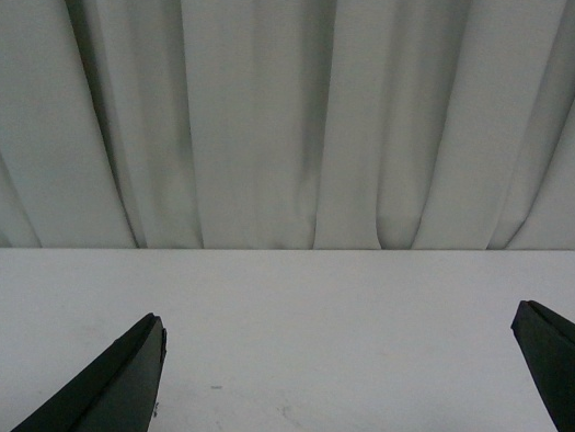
Of the spot at [204, 284] and the spot at [260, 45], the shallower in depth is the spot at [260, 45].
Of the spot at [54, 121] and the spot at [369, 271], the shallower in depth is the spot at [54, 121].
Of the spot at [538, 61] and the spot at [110, 361], the shallower in depth is the spot at [110, 361].
The spot at [364, 90] has a depth from the camera of 17.6 inches.
